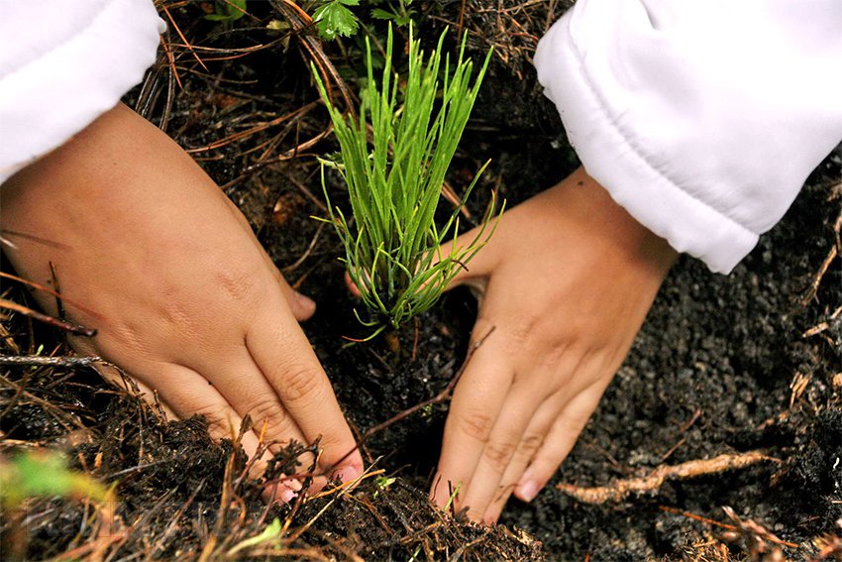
Question: In this image, is the conifer seedling near (402, 181) narrower than 0.2 m?
Answer: yes

Question: who is bigger, the small green leaf near (260, 537) or the root near (663, 477)?
Answer: my pick is the root

Question: please estimate depth for the conifer seedling near (402, 181)
Give it in m.
Answer: Looks like 0.355 m.

Question: Which has the larger distance to the camera, the root near (663, 477) or the small green leaf near (260, 537)?
Answer: The root is the farther one.

Question: How far is the conifer seedling near (402, 181) from the root near (663, 477) (m)?
Answer: About 0.229 m, straight-line.

